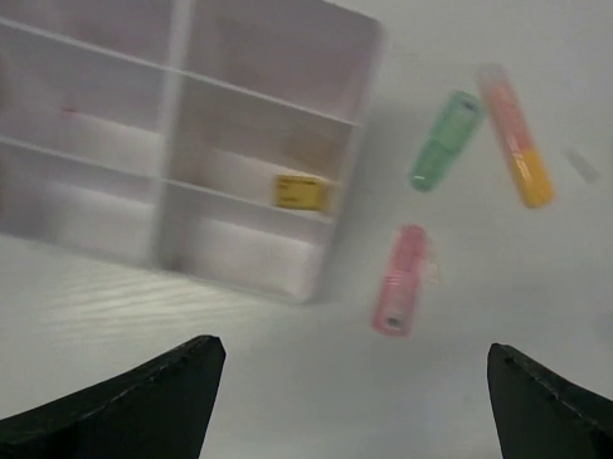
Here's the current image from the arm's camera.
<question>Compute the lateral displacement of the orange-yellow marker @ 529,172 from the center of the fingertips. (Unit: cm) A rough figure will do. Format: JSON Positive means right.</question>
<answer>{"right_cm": 13}</answer>
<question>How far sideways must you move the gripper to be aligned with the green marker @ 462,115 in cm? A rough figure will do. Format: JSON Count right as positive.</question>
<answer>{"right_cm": 7}</answer>
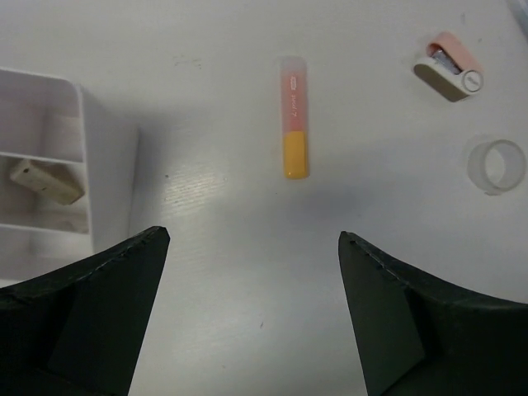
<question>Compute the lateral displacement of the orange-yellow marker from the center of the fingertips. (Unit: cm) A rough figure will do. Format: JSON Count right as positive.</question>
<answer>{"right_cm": 3}</answer>
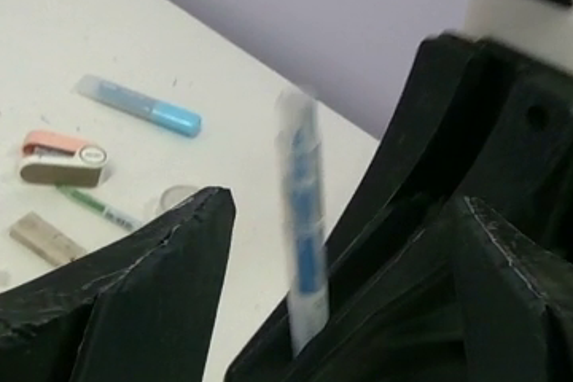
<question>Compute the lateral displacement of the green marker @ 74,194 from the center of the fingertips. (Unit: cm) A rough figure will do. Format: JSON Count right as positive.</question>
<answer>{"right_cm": -23}</answer>
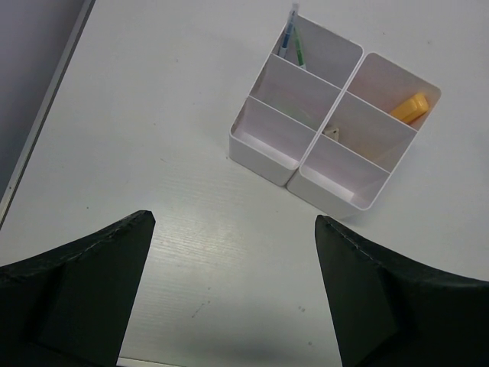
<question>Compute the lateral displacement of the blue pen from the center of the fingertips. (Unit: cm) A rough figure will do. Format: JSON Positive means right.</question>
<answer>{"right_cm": 6}</answer>
